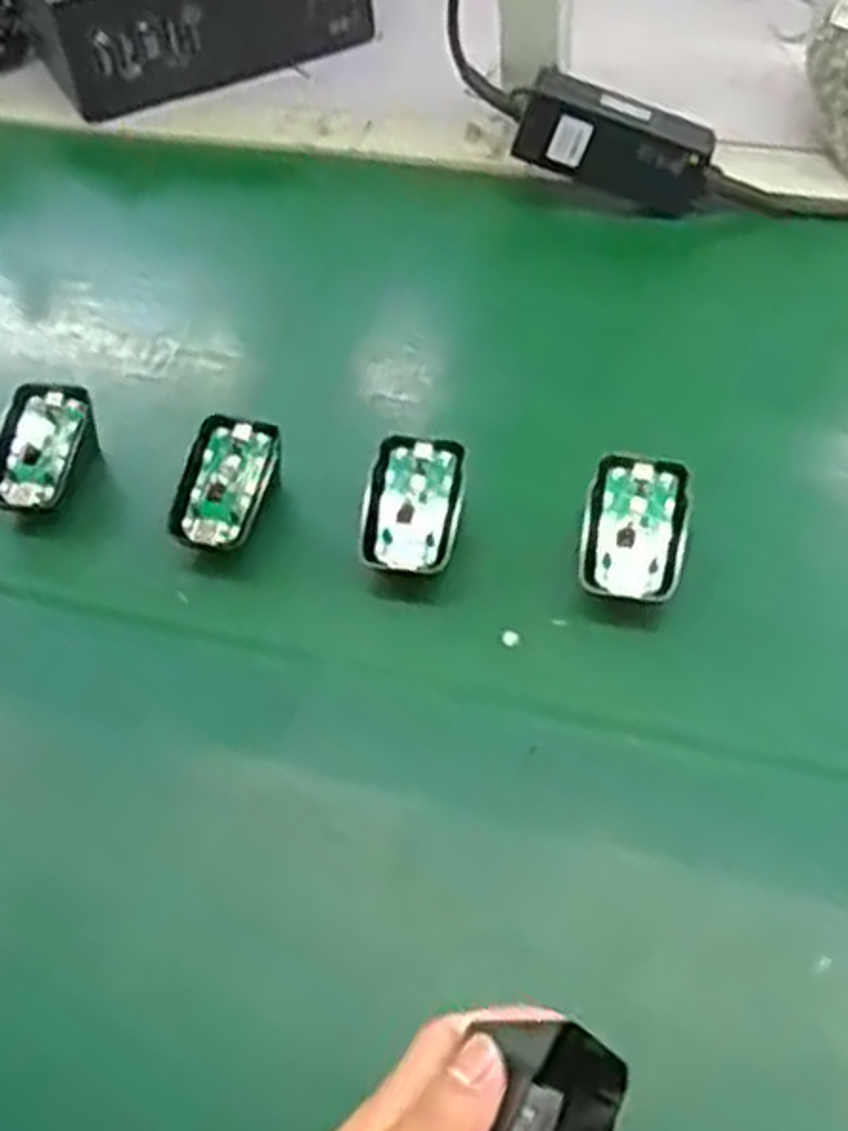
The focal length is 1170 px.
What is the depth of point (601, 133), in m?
0.697
